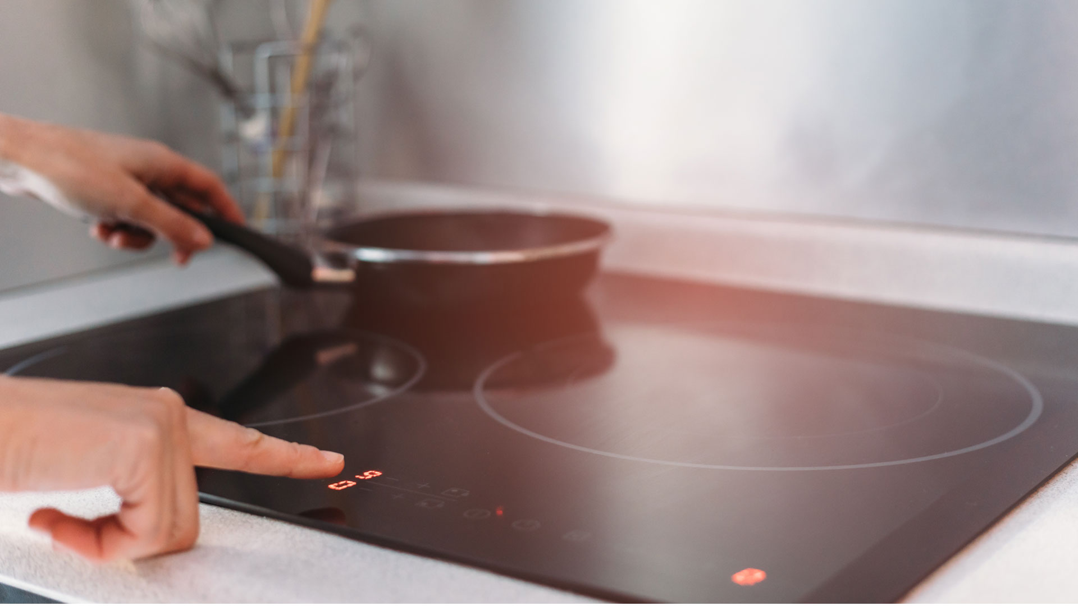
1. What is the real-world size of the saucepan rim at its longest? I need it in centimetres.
about 21.8 cm
